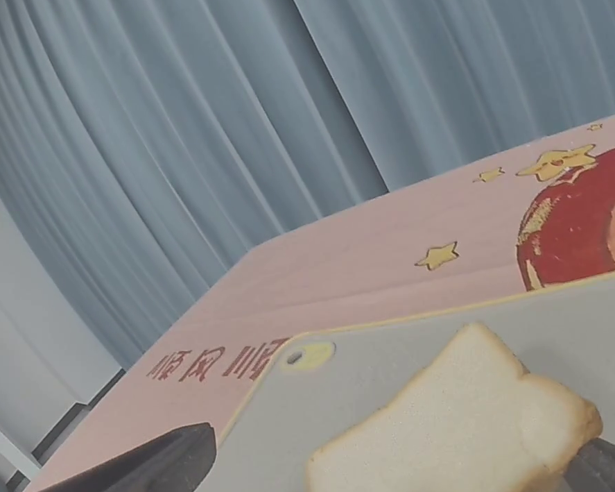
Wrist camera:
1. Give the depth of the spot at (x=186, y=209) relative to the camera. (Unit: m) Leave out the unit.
1.510
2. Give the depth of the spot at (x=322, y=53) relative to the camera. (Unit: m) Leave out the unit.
0.868
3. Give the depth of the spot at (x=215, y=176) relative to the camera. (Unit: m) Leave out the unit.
1.355
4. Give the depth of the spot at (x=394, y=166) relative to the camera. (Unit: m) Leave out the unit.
0.949
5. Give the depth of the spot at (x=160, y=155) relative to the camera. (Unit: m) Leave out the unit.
1.436
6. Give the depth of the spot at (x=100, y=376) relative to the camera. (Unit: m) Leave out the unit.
2.922
